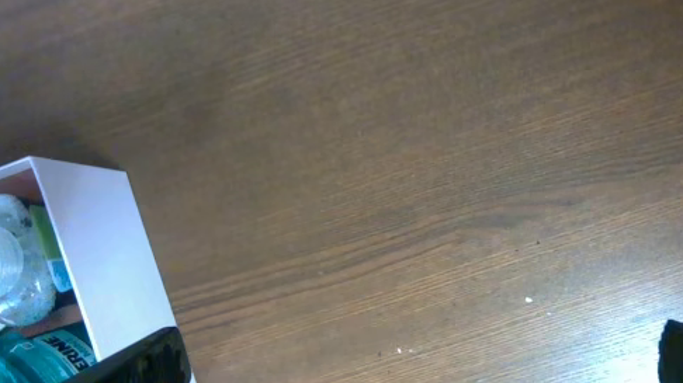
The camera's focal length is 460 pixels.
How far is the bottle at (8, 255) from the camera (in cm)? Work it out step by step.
True size: about 7.7 cm
Opposite edges: (8, 195), (8, 324)
Apparent size = 324 - 195 = 129 px
Depth = focal length * true size / apparent size = 460 * 7.7 / 129 = 27.5 cm
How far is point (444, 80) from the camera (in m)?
0.37
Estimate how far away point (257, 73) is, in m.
0.38
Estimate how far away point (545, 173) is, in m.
0.36
